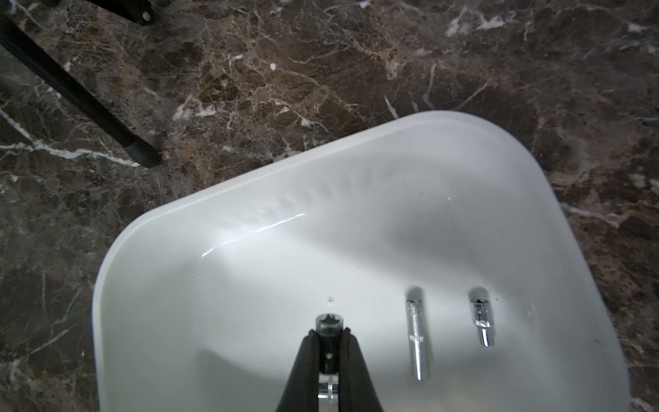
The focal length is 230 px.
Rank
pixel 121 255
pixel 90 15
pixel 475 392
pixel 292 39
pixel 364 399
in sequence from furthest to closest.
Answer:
pixel 90 15
pixel 292 39
pixel 475 392
pixel 121 255
pixel 364 399

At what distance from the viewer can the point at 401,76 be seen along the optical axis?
0.625ft

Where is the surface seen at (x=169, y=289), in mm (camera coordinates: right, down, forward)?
(-108, 50, 159)

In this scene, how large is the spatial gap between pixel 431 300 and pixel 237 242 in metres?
0.151

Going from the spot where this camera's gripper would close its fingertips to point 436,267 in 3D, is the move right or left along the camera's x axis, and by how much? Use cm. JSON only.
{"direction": "right", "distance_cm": 7.7}

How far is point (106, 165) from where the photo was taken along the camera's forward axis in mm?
225

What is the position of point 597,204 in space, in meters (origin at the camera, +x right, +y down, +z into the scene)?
(0.186, -0.004, 0.158)

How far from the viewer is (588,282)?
9.5 centimetres

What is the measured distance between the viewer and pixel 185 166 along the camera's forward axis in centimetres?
21.1

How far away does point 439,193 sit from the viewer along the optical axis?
168 mm

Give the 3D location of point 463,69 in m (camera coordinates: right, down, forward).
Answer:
(0.109, -0.104, 0.183)

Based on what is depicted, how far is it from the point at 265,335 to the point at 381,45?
24.0cm

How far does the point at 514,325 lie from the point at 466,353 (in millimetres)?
34

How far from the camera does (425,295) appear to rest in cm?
16.3

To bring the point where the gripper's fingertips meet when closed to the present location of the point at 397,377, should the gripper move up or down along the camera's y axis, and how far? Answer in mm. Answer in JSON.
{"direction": "down", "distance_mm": 57}

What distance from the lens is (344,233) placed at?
0.175 meters

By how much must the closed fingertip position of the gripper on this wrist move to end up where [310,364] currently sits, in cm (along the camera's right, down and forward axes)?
(-0.6, -0.5, -2.1)

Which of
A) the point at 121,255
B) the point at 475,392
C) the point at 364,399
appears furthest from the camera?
the point at 475,392

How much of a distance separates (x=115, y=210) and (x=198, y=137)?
10.2cm

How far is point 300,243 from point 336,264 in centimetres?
3.1

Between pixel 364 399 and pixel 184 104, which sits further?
pixel 184 104

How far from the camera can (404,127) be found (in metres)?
0.117

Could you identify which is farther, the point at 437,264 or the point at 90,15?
the point at 90,15

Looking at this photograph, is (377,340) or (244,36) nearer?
(377,340)

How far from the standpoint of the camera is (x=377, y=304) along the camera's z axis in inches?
6.57

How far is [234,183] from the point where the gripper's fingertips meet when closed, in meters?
0.092

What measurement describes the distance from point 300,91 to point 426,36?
112 mm
